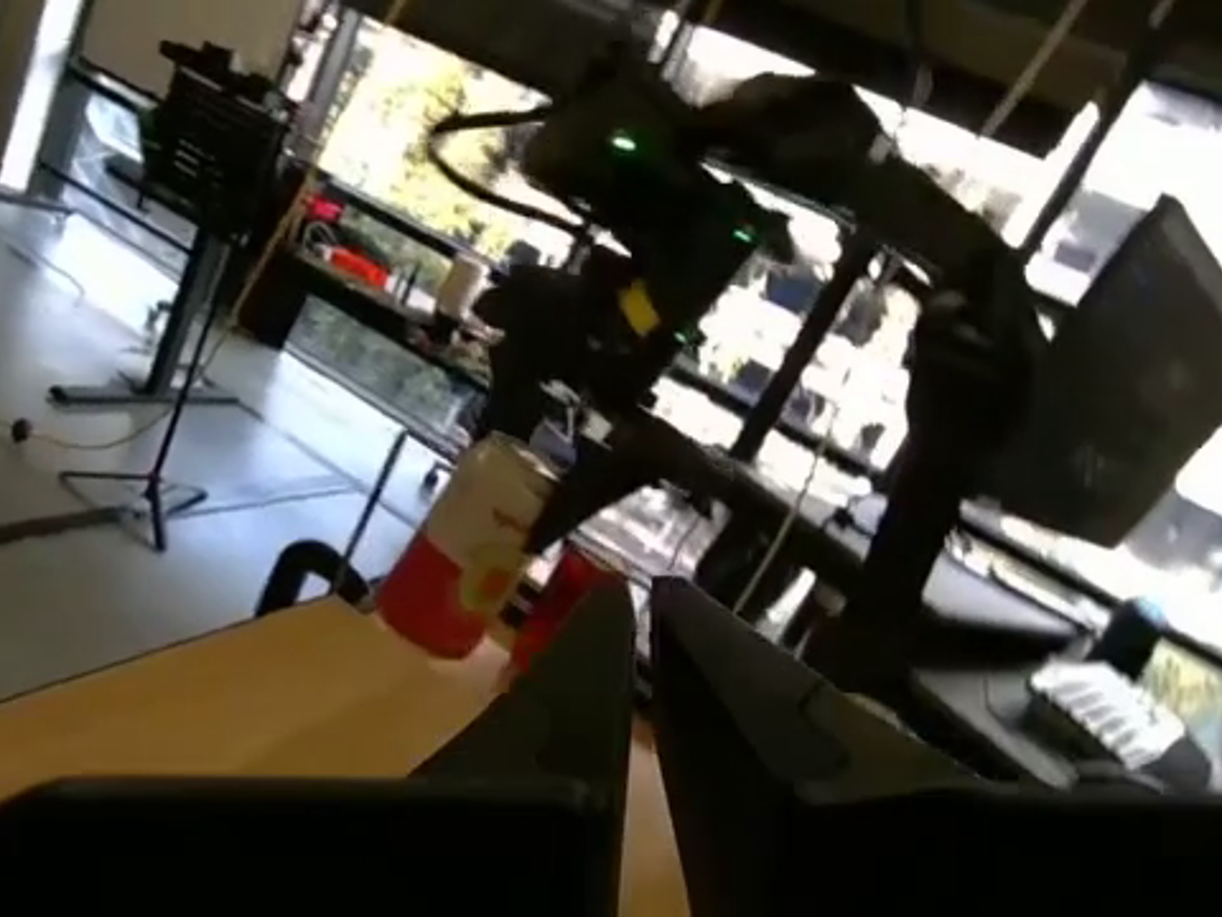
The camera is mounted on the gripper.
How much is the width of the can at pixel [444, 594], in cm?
6.0 centimeters
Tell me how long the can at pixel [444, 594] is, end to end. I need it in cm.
12.1 centimeters
